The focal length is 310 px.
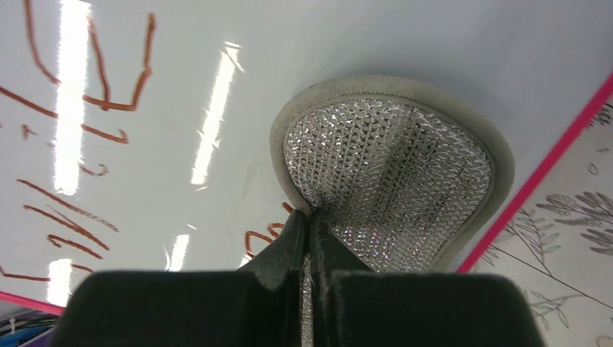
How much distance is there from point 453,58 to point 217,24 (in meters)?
0.09

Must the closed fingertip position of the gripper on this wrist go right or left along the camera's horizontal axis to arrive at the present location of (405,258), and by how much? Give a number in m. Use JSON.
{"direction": "right", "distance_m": 0.044}

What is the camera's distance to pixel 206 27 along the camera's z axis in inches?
4.78

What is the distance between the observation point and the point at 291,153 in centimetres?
12.4

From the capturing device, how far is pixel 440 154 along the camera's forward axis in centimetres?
11.5

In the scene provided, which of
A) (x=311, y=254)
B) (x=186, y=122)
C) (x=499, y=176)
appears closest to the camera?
(x=311, y=254)

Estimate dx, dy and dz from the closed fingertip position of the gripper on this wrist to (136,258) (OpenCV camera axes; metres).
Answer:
(-0.092, 0.025, 0.017)

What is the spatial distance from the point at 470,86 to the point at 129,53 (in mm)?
140

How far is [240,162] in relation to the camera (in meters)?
0.14

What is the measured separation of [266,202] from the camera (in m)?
0.15

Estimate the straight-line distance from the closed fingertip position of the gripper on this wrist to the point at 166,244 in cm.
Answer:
7.7

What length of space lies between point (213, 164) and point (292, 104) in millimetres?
51

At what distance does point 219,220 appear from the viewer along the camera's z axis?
0.16 metres

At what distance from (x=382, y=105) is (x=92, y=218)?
0.15 m

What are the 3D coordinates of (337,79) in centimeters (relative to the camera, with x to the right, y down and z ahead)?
(1.0, -3.4, 11.0)

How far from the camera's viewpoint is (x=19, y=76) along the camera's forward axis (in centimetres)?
13.1

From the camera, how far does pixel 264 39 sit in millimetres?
123

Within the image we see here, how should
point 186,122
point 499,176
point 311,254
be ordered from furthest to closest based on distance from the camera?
point 186,122 > point 499,176 > point 311,254

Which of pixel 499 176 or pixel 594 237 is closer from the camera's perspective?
pixel 499 176

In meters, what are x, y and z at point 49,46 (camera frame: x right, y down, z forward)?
(-0.106, -0.053, 0.126)

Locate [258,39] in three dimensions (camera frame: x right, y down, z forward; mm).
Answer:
(-20, -54, 123)

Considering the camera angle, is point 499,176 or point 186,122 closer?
point 499,176

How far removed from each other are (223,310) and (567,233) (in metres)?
0.19

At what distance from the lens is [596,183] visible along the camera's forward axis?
0.15m

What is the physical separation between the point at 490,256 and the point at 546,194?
0.04 m

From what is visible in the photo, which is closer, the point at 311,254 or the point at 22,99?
the point at 311,254

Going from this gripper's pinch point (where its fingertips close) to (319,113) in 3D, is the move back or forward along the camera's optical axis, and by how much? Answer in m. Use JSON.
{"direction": "back", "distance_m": 0.035}
